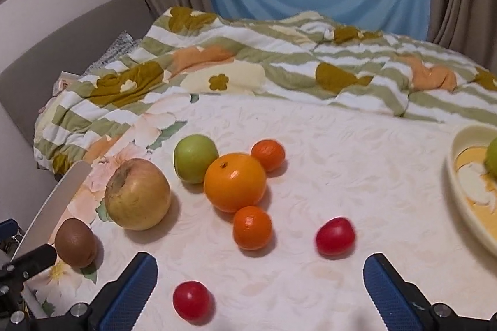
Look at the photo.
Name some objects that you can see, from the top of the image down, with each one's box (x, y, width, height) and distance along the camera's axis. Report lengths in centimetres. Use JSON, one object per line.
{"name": "green apple", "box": [174, 134, 45, 50], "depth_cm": 24.7}
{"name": "large orange", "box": [251, 139, 35, 33], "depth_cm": 25.4}
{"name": "large orange", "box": [204, 153, 63, 60], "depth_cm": 21.5}
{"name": "large orange", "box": [233, 206, 39, 44], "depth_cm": 20.0}
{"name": "red tomato", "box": [315, 217, 41, 39], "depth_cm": 19.1}
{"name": "brown kiwi", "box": [55, 218, 43, 51], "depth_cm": 21.0}
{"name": "red tomato", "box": [173, 281, 39, 41], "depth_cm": 17.3}

